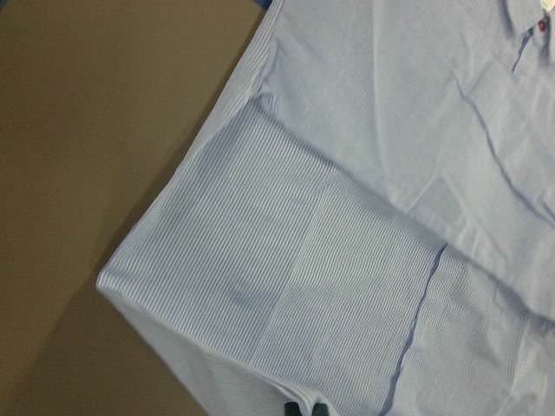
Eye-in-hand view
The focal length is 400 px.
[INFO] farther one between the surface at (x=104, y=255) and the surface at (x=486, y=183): the surface at (x=486, y=183)
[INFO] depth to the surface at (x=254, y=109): 308 mm
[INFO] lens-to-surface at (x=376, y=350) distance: 354 mm
